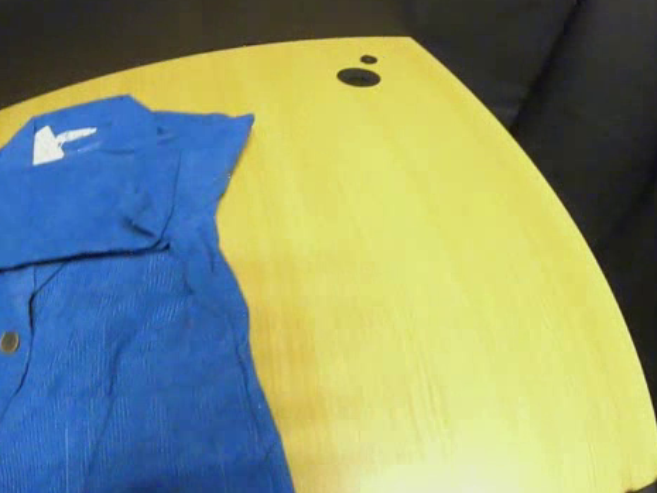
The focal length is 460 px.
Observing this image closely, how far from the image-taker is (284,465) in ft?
0.860

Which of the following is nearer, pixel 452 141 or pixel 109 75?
pixel 452 141

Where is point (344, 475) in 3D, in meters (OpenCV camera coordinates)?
(0.019, 0.167, 0.266)

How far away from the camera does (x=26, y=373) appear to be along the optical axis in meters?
0.284

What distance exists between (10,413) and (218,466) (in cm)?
17.5

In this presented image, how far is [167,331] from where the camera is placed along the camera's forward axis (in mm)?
317

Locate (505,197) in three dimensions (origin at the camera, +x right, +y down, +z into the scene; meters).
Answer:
(0.183, -0.065, 0.443)

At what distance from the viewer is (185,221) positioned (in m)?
0.378

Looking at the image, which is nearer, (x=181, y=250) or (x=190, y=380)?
(x=190, y=380)

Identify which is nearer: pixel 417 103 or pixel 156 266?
pixel 156 266

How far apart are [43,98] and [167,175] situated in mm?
362

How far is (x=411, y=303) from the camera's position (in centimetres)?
35.4

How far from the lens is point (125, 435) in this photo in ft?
0.862

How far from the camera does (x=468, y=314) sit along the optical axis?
13.86 inches

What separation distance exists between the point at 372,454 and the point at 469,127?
0.424 metres

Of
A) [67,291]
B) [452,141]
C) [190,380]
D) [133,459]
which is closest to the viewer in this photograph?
[133,459]

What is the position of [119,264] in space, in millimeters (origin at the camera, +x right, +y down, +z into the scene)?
(-177, 13, 358)

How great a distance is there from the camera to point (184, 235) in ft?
1.199

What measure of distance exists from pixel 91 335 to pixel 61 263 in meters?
0.098

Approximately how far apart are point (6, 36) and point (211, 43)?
0.943ft

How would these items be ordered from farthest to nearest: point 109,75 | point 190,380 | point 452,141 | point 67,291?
point 109,75 > point 452,141 > point 67,291 > point 190,380

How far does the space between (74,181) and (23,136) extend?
0.170 meters

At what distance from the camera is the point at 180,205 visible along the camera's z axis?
1.279 ft
